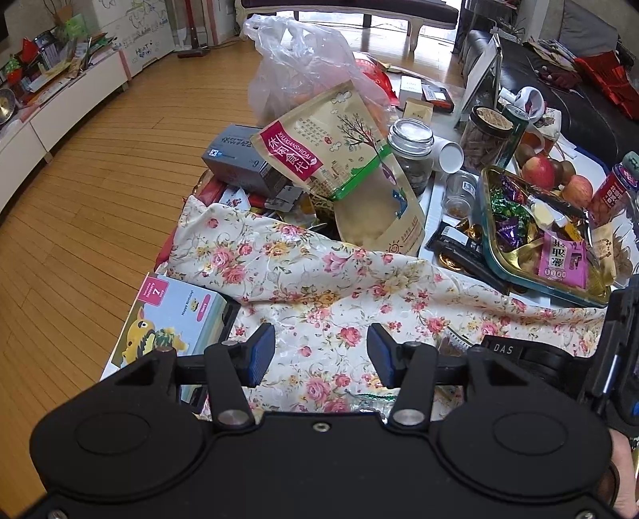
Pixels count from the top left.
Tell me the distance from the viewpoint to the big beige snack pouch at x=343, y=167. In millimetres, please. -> 326 mm
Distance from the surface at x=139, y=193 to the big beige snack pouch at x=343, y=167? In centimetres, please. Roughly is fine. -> 88 cm
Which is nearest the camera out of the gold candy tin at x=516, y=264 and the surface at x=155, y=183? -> The gold candy tin at x=516, y=264
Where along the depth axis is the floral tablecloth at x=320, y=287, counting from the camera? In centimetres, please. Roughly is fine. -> 34 cm
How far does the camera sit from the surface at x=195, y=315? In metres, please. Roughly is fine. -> 0.31 m
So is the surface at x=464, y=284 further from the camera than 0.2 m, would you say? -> Yep
